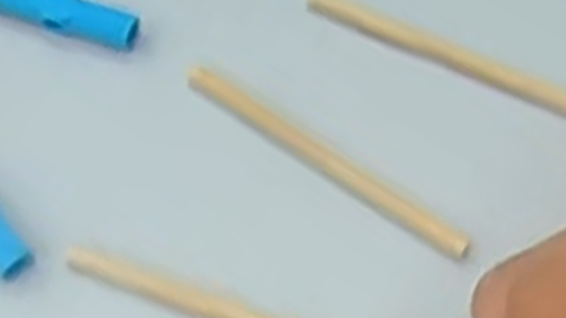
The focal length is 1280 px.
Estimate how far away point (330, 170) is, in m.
0.329
